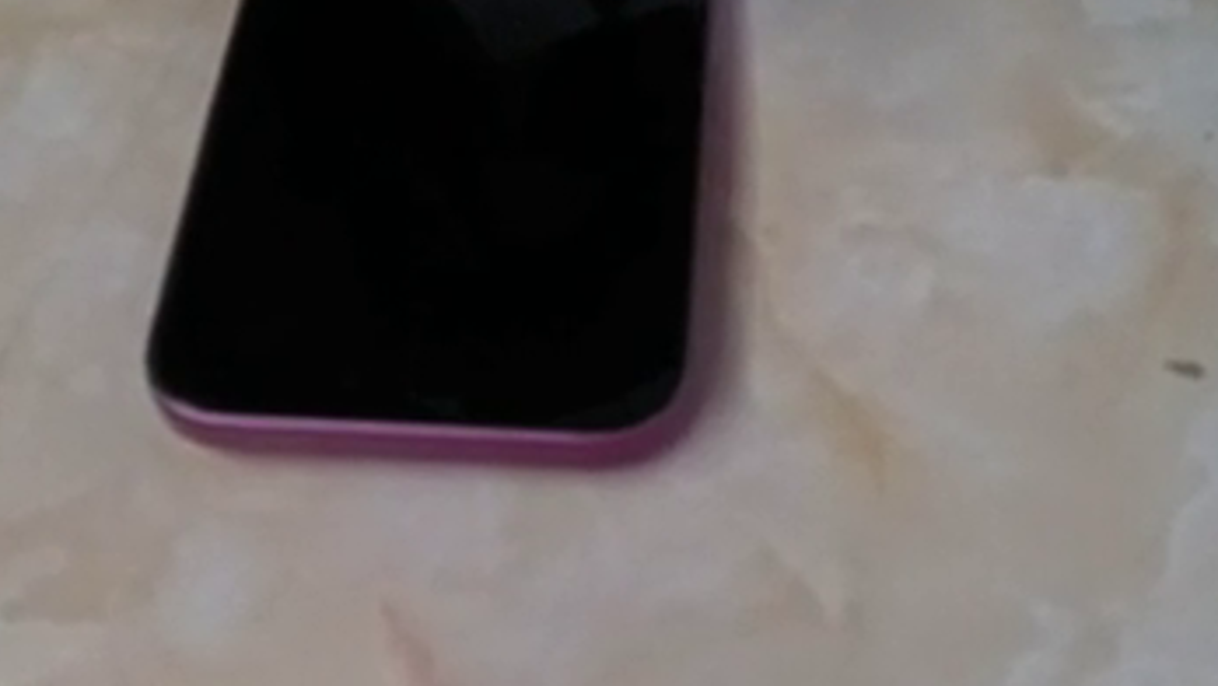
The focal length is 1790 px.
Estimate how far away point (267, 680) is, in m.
0.216
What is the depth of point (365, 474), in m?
0.229
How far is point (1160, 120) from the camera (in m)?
0.244
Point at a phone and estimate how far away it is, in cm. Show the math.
Pixel: (439, 229)
Edge pixels: (219, 87), (702, 149)
Apparent size = √((702 - 219)² + (149 - 87)²) = 487 px
True size ≈ 7.2 cm
Distance from the camera = focal length × true size / apparent size = 1790 × 7.2 / 487 = 26.5 cm
